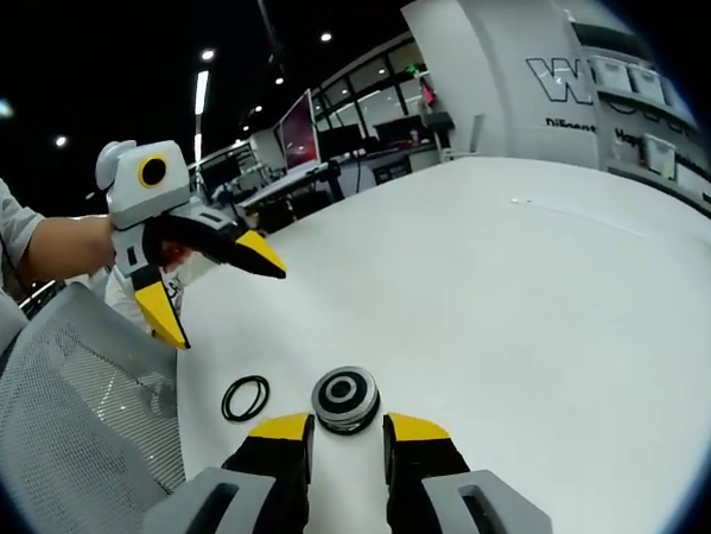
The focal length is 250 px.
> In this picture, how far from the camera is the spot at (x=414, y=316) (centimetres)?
21 centimetres
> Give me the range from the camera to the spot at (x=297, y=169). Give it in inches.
31 inches
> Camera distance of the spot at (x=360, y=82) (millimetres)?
3194 millimetres
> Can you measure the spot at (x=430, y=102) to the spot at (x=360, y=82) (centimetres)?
189 centimetres
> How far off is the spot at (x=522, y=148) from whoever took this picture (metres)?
1.45 metres
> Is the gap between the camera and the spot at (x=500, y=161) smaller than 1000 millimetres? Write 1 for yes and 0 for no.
1
